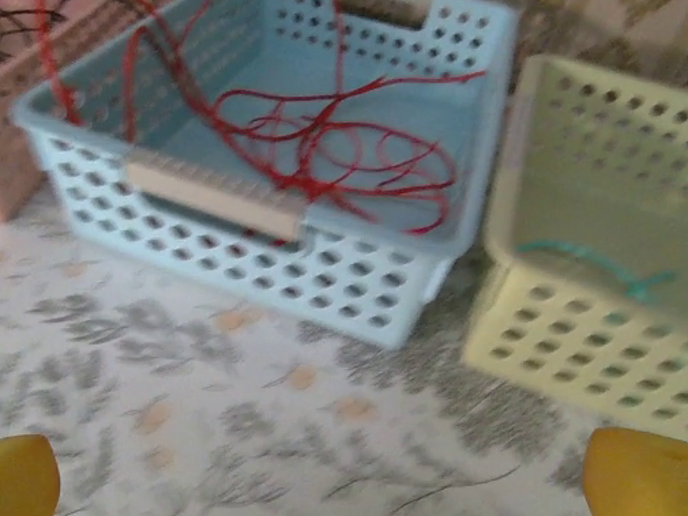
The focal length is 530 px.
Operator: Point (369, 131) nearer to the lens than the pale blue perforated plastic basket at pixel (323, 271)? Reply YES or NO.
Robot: NO
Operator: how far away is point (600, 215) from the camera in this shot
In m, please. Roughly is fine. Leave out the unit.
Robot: 0.37
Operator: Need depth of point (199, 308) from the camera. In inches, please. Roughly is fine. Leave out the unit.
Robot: 11
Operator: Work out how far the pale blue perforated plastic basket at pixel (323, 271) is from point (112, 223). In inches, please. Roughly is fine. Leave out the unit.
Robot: 5
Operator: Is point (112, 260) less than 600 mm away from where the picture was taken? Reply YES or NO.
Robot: YES
